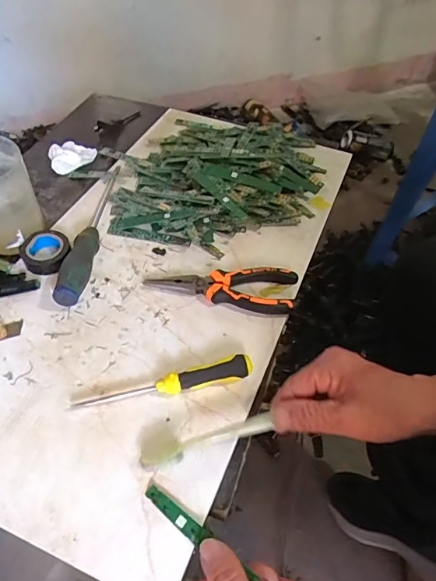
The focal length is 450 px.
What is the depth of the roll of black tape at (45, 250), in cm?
50.8
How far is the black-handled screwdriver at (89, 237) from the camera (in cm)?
53.9
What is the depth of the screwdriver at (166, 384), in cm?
40.1
